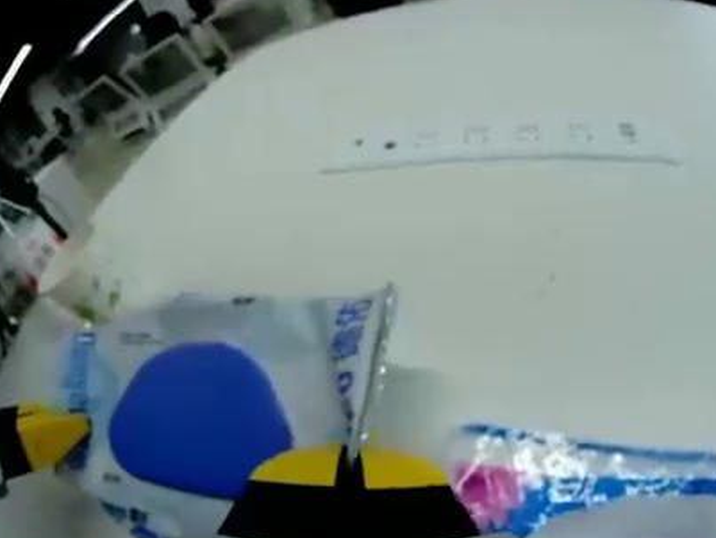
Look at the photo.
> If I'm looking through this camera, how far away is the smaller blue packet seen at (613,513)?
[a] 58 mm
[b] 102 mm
[b]
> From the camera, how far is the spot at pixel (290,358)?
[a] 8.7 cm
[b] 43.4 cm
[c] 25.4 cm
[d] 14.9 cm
[d]
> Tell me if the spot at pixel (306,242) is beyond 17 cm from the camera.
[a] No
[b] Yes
[b]
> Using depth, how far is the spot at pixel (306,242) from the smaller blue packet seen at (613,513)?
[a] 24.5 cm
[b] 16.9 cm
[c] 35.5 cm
[a]
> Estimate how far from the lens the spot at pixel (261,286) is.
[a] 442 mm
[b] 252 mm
[b]
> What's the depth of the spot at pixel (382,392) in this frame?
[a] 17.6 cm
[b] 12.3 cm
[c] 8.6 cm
[a]
